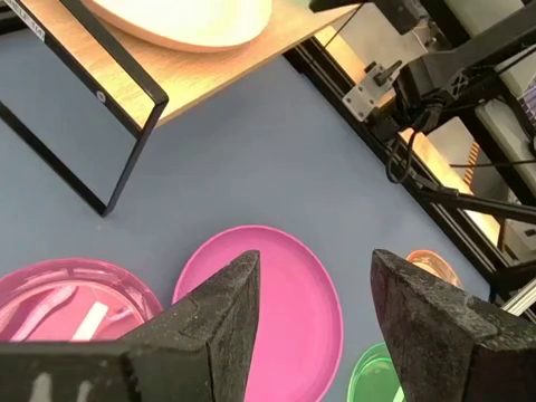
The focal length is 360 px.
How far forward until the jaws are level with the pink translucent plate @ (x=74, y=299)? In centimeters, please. 15.4
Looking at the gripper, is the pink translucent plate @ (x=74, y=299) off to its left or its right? left
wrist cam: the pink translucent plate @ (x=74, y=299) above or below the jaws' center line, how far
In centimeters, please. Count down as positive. +12.0
